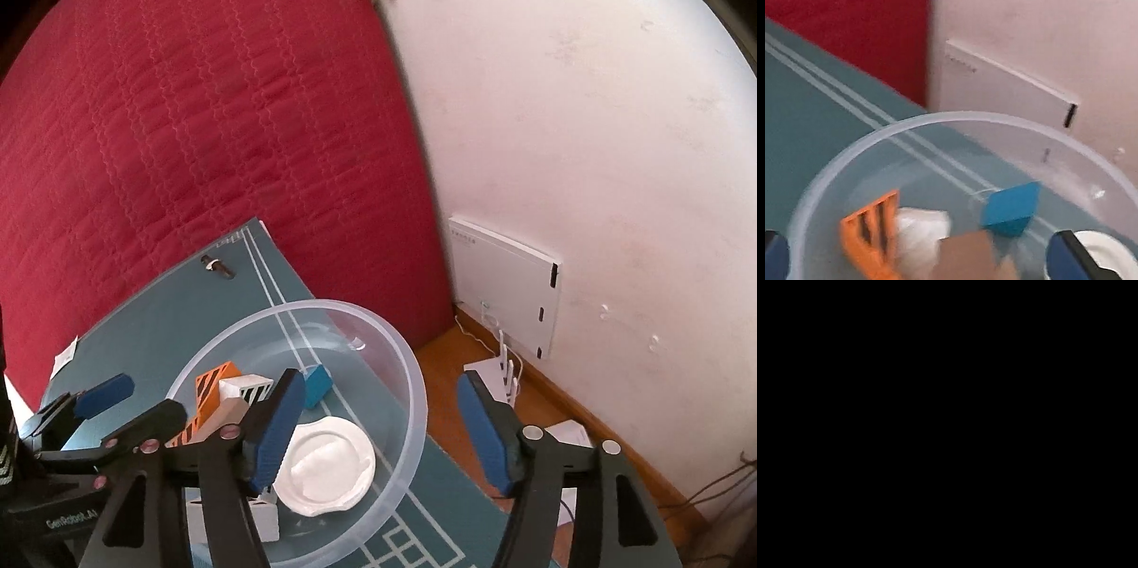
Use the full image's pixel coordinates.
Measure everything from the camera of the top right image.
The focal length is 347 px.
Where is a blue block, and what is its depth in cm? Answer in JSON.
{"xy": [1011, 210], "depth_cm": 20.6}
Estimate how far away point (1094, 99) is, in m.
0.686
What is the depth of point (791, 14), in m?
0.619
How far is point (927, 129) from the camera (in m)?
0.249
